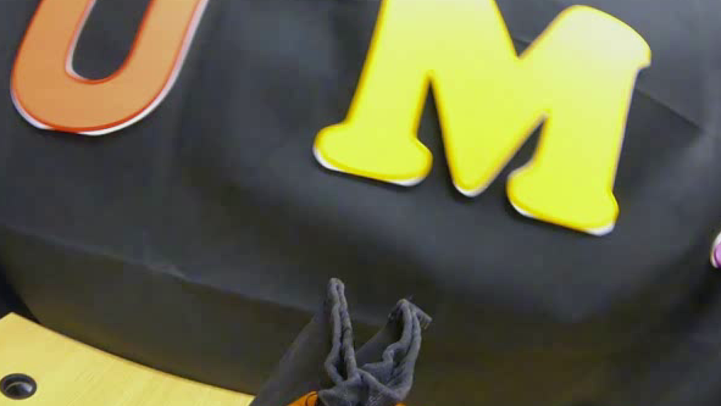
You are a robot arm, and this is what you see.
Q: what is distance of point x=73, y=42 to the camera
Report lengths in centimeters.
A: 37.6 cm.
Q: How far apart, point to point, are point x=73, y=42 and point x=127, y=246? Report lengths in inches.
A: 13.0 in.
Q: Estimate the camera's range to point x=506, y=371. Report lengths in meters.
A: 0.467 m.
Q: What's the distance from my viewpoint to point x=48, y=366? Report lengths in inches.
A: 15.8 in.
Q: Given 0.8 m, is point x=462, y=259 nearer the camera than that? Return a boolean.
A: True
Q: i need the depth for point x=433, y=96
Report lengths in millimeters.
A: 425 mm.
